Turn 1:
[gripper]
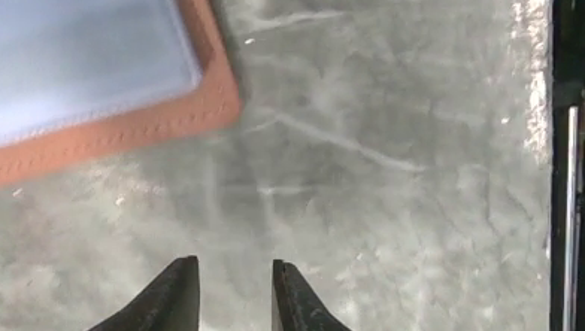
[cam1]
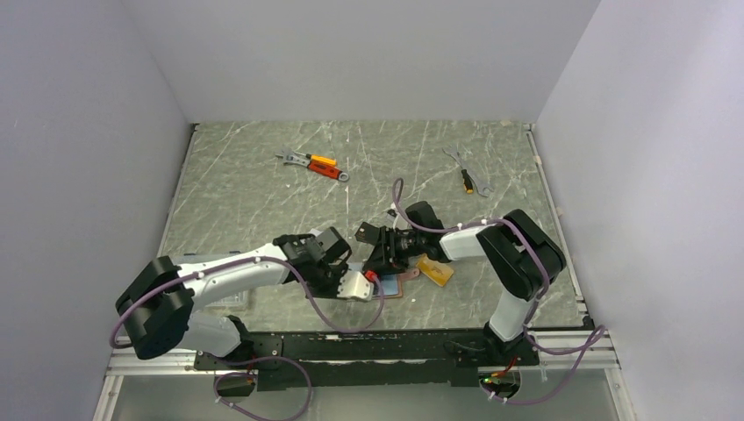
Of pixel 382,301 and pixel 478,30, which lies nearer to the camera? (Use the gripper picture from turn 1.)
Going with pixel 478,30.
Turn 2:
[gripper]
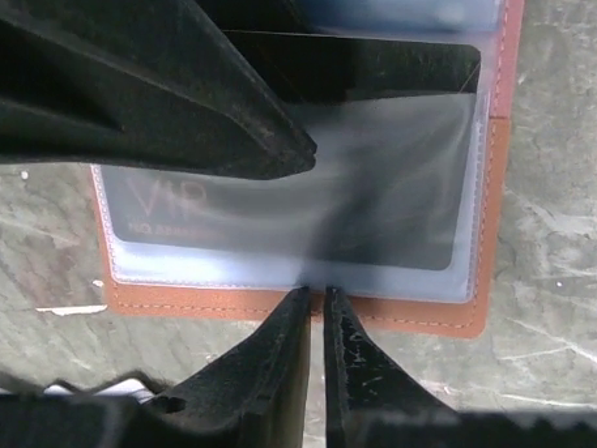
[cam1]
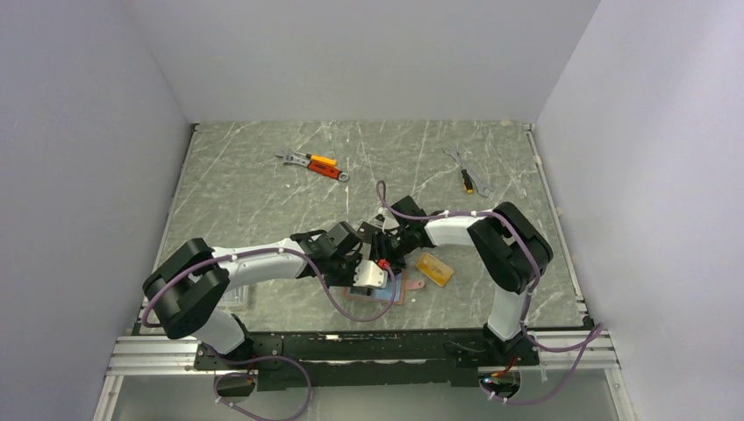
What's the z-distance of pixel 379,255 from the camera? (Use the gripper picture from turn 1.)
The camera is 169 mm from pixel 379,255.
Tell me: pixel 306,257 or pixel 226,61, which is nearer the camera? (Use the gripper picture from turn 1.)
Pixel 226,61, by the look of it.
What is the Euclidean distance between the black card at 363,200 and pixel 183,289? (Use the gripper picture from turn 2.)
58 mm or so.
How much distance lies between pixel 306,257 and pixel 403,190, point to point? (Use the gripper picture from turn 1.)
My estimate is 31 mm.
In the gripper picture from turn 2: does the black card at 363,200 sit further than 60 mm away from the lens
Yep
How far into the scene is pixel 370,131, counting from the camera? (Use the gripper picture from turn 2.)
Close to 130 mm.
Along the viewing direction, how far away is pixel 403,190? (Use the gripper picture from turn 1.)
That's 160 mm.
